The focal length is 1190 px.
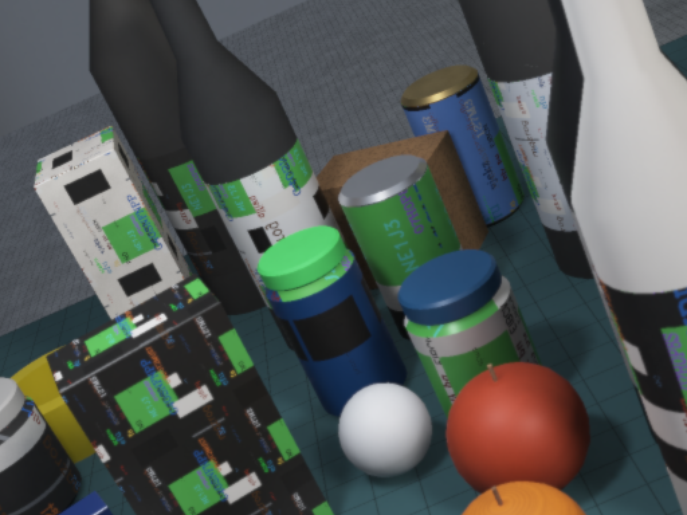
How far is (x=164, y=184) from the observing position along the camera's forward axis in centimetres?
97.2

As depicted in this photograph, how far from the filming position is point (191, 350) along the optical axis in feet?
2.101

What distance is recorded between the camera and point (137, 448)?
645 mm

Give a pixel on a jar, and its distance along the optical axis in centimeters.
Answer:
(0,460), 80.7 centimeters

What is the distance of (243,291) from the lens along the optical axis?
1.005 m

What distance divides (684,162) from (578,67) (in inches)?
3.72

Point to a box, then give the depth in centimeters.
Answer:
(109, 221), 89.6 centimeters

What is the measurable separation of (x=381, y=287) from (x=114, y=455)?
26.1 centimetres

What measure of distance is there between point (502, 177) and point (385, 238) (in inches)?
7.43

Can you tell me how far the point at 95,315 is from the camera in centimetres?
115.2

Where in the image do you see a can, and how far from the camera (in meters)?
[468, 133], 0.932 meters

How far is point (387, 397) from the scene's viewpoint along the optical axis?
2.287ft

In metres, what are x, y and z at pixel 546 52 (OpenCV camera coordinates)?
(0.129, -0.130, 0.753)

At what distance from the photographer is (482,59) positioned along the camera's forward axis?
0.790 metres

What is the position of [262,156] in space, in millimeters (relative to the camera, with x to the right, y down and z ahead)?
(-57, -71, 838)

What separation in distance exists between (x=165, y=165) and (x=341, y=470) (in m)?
0.328

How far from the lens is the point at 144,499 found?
65.4cm
